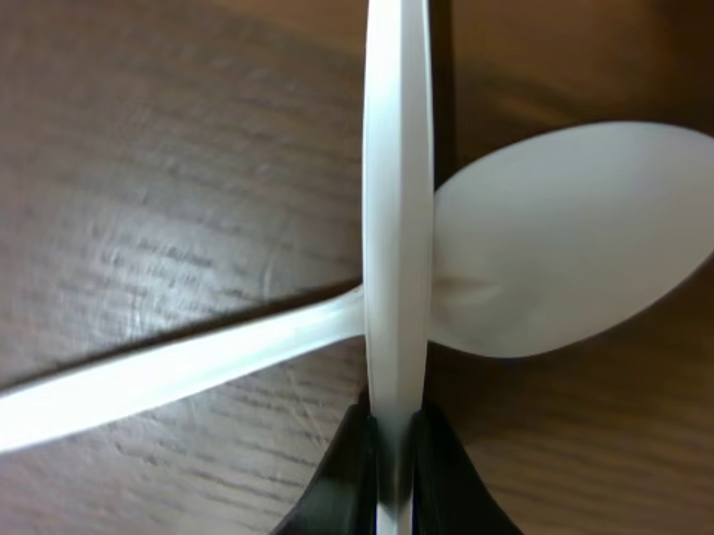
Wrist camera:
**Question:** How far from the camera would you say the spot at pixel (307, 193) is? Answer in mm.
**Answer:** 86 mm

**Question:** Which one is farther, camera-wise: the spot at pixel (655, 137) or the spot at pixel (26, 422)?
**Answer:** the spot at pixel (26, 422)

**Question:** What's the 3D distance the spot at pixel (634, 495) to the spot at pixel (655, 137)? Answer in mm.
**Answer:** 74 mm

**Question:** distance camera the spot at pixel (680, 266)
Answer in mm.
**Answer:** 83 mm

